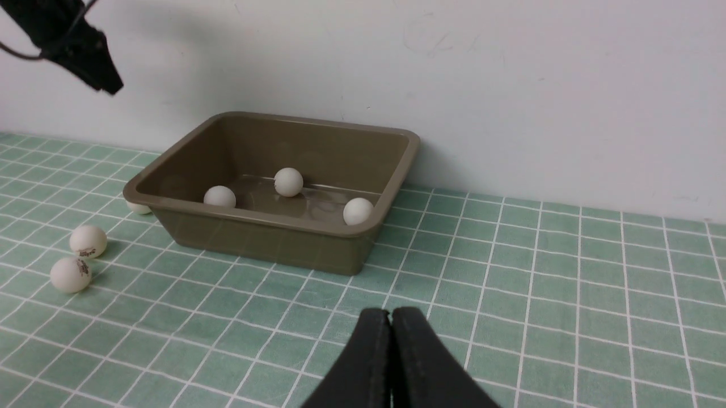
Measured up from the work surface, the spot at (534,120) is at 11.7cm.
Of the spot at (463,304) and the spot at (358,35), the spot at (463,304) is lower.
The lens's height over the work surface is 40.3cm.
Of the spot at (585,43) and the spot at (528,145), the spot at (585,43) is higher.
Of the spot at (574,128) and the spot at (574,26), the spot at (574,26) is higher.
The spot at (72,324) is 0.0cm above the work surface.
